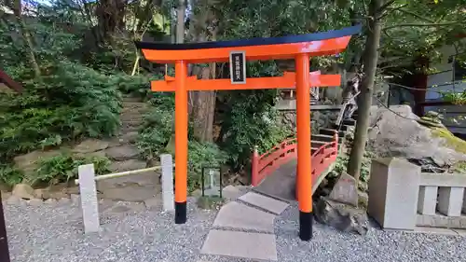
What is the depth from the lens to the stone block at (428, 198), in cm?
307.0
